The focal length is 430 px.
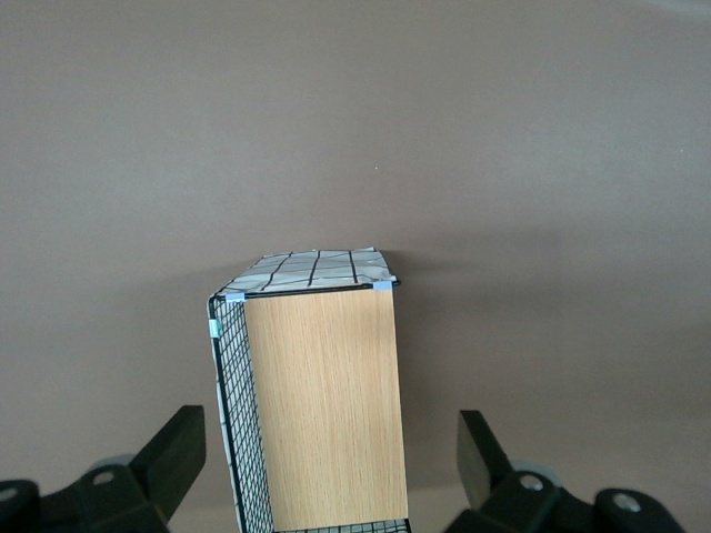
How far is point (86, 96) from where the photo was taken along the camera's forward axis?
52.4cm

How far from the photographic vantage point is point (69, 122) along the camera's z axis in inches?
20.77

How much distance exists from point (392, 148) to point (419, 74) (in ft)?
0.31

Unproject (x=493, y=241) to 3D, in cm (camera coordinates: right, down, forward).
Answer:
(17.6, -4.0, 56.1)

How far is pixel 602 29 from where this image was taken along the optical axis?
526 millimetres

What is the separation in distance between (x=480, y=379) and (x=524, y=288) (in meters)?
0.14

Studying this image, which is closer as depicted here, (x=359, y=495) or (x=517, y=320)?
(x=359, y=495)

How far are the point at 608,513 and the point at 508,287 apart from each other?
0.50 metres

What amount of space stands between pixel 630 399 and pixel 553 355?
0.13 metres

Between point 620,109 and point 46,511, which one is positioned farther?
point 620,109

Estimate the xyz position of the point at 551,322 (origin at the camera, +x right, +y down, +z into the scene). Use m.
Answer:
(0.261, 0.068, 0.580)

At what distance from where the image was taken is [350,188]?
0.55 meters

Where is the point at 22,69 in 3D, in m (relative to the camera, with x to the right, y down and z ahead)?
(-0.405, -0.245, 0.519)

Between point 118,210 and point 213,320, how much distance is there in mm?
301

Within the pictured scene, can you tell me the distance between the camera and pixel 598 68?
0.53 metres

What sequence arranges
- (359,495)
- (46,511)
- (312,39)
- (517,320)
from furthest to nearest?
(517,320)
(312,39)
(359,495)
(46,511)

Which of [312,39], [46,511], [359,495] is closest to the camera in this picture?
[46,511]

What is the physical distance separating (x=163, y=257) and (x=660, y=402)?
0.71 metres

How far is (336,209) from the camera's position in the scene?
21.75 inches

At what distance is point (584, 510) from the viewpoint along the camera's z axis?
0.318 ft

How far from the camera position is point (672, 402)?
1.987ft

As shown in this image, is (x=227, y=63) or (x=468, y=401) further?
(x=468, y=401)

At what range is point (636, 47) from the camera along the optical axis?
1.740 feet
